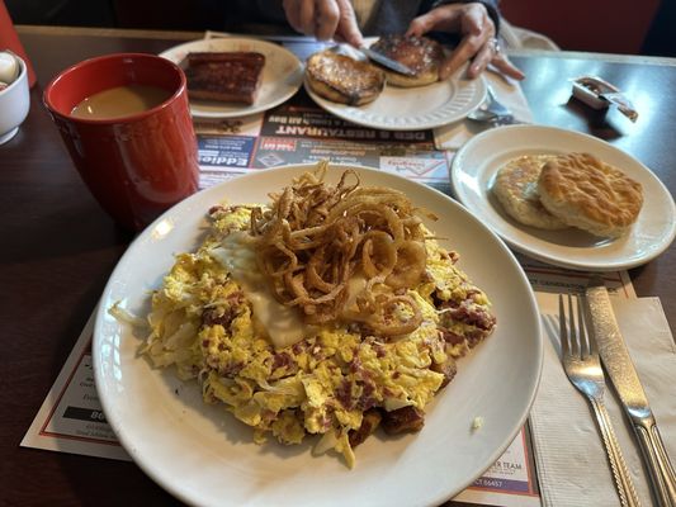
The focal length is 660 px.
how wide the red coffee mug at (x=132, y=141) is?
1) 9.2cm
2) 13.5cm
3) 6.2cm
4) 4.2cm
1) 9.2cm
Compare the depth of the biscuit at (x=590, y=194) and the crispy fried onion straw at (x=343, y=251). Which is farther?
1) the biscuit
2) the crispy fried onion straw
1) the biscuit
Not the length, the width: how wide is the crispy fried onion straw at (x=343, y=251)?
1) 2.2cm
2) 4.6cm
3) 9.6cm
3) 9.6cm
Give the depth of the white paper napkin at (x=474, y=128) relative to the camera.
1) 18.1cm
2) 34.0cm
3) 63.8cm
3) 63.8cm
